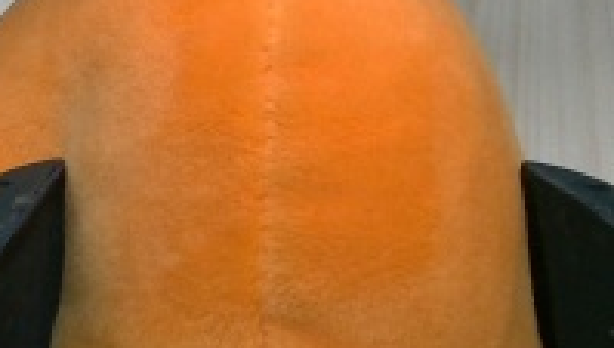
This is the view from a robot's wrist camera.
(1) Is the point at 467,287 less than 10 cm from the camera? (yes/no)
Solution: Yes
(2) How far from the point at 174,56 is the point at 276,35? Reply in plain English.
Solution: Somewhere around 1.3 cm.
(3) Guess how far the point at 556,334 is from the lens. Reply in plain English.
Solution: Somewhere near 8.7 cm.
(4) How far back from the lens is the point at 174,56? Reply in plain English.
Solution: Looks like 8.1 cm.
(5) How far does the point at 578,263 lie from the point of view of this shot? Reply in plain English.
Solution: The camera is 8.3 cm from the point at 578,263.
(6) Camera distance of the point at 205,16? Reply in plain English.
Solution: Around 8.3 cm.
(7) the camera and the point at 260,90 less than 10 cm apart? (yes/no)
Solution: Yes
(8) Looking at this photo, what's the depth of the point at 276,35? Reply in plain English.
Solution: Roughly 8.2 cm from the viewpoint.
